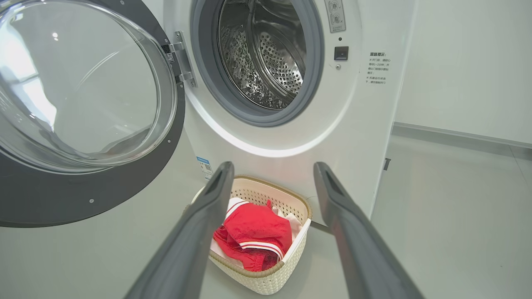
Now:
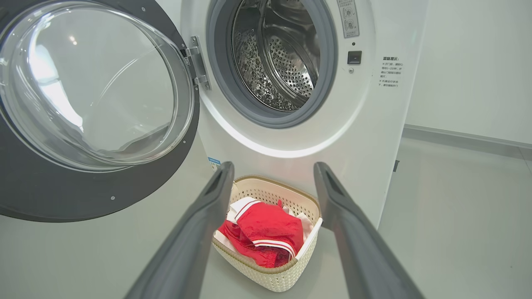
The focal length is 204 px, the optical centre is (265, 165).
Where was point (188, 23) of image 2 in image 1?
[172, 17]
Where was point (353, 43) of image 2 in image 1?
[339, 38]
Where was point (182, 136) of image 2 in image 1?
[165, 134]
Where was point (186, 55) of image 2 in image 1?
[169, 51]
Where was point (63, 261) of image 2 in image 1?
[47, 265]
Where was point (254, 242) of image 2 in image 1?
[241, 244]
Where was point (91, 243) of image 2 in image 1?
[75, 245]
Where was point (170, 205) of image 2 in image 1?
[158, 206]
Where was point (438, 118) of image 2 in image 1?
[429, 116]
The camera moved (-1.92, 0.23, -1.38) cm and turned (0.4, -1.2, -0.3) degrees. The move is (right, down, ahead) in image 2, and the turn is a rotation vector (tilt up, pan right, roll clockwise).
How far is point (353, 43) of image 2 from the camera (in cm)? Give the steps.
Match in image 1: (339, 38)
Lens distortion: small
With the camera's turn undone = (339, 38) rotated by (-0.4, 1.2, 0.3) degrees = (344, 39)
Shift in x = 344 - 353 = -9 px, too small to triangulate
Estimated depth ≈ 34.2 cm
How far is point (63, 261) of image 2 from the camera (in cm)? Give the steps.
Match in image 1: (47, 265)
Lens distortion: too large to triangulate
Estimated depth ≈ 62.1 cm
